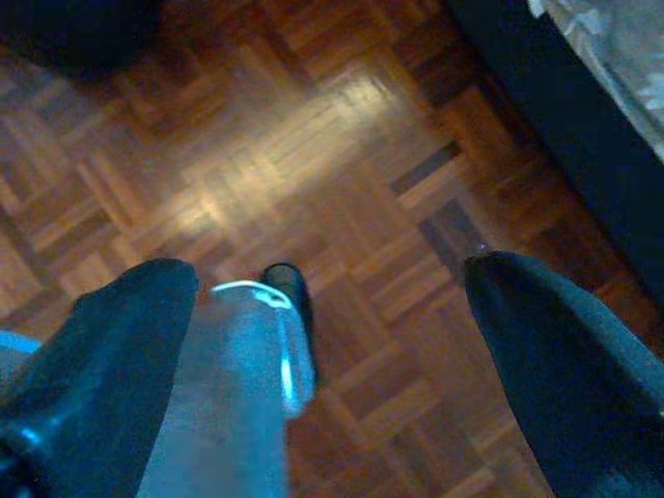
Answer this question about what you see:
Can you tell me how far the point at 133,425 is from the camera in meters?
0.070

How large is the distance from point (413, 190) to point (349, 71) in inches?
8.01

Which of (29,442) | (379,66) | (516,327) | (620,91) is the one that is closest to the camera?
(29,442)

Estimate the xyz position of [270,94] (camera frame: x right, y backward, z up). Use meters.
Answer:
(-0.086, -0.626, 0.220)

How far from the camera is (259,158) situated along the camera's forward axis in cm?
63.5

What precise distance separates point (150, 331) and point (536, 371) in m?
0.070

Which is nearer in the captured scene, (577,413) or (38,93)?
(577,413)

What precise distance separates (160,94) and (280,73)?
0.605ft

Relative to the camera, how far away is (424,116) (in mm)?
630

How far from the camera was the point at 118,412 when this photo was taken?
64 millimetres

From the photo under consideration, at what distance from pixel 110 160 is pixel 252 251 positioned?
25.6cm

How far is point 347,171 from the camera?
24.99 inches

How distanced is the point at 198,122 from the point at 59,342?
62.1cm

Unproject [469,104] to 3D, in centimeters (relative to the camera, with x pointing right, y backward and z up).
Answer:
(21.6, -63.2, 20.9)

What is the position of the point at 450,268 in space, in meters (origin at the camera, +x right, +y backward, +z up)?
(0.190, -0.644, -0.040)

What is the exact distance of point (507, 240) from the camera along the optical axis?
0.644 metres

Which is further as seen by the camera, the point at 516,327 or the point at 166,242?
the point at 166,242

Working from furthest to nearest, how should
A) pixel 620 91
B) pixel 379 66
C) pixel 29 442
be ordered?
pixel 379 66, pixel 620 91, pixel 29 442

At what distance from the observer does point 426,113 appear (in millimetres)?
630

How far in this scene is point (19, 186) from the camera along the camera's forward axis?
64.3 centimetres

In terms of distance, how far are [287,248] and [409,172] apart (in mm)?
219

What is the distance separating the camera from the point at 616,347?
62 mm

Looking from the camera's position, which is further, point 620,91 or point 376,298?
point 376,298
